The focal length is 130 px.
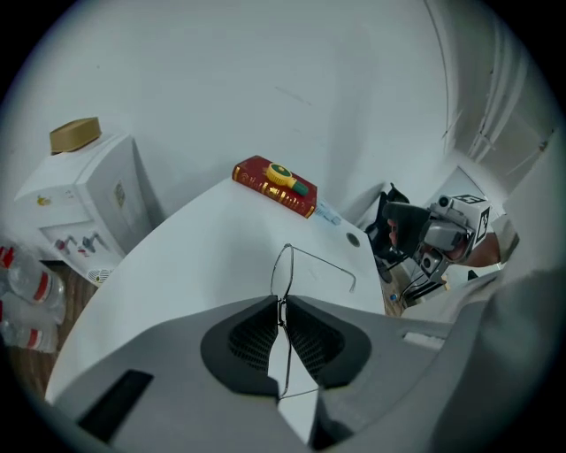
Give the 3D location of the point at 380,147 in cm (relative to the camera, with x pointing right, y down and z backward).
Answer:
(69.6, -58.2, -73.9)

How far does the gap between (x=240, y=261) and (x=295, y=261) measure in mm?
125

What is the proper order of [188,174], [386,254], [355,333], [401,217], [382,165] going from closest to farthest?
[355,333] < [401,217] < [188,174] < [382,165] < [386,254]

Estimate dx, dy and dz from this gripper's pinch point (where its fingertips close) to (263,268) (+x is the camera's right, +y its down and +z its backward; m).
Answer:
(-0.045, 0.025, -0.146)

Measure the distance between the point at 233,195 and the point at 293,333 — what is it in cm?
34.8

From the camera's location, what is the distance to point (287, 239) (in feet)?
1.097

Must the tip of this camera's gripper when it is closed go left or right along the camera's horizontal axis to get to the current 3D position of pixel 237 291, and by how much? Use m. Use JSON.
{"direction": "left", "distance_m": 0.084}

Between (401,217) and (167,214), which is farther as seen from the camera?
(167,214)

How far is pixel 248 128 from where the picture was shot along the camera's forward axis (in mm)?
419

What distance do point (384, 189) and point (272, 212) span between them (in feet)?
5.184

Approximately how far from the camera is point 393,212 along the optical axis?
0.177 m

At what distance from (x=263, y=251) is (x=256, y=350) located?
21.7 cm

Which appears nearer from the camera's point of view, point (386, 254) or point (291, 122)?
point (291, 122)

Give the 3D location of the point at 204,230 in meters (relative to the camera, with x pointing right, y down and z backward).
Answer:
(-0.159, 0.003, -0.250)

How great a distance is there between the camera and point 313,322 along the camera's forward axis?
0.068 meters

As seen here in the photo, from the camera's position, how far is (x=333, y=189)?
0.936 meters

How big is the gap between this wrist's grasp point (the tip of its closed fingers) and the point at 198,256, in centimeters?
18.9

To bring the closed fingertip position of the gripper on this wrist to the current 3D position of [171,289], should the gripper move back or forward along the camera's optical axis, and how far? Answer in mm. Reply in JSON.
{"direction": "forward", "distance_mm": 48}

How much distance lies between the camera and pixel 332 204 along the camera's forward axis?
109.5 cm

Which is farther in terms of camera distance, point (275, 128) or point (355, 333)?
point (275, 128)

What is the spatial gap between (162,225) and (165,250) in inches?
2.40

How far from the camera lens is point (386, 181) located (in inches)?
46.56

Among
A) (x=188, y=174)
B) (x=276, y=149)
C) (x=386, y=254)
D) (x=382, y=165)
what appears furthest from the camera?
(x=386, y=254)

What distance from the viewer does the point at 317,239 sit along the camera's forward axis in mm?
387

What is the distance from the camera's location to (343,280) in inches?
12.76

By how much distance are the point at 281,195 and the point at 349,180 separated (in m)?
0.778

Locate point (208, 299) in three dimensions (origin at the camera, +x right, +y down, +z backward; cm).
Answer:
(-11.5, 11.0, -17.7)
